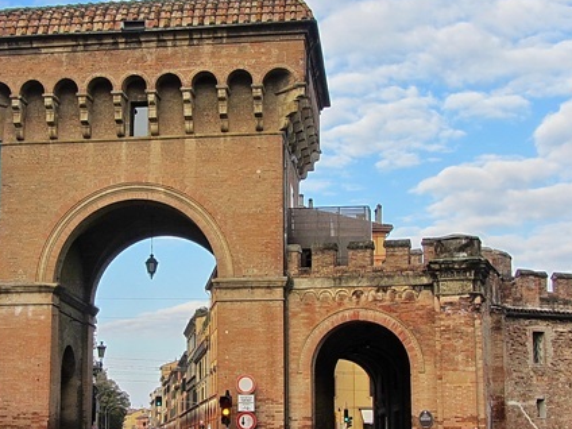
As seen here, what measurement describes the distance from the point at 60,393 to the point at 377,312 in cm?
925

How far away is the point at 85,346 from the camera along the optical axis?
30.9m

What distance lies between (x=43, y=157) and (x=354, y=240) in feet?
29.3

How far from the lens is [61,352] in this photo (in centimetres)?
2763

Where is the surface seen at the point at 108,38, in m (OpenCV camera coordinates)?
(-4.83, -4.80, 27.03)

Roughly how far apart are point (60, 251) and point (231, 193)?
493 cm

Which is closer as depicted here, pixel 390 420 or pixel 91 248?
pixel 91 248

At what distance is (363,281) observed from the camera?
84.9 ft

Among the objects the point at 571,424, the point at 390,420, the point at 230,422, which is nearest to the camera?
the point at 230,422

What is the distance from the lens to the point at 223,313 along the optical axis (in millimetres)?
25861

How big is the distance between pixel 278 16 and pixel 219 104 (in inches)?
111

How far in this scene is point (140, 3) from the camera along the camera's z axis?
27858mm

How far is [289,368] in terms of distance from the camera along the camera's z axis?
25.6 meters

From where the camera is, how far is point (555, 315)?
29.7 metres

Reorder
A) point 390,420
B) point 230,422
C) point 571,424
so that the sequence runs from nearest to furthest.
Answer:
point 230,422 → point 571,424 → point 390,420

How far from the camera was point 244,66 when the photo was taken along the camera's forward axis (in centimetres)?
2676

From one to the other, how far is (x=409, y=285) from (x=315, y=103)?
757 cm

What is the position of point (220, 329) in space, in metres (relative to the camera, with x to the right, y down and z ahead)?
(-1.72, 3.02, 25.98)

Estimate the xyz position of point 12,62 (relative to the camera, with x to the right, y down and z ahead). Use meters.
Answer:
(-7.58, -4.22, 27.32)

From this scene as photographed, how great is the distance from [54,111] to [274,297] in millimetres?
7973

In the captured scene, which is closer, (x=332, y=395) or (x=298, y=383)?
(x=298, y=383)

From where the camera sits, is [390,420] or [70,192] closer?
[70,192]

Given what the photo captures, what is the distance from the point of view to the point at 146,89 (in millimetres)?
26899
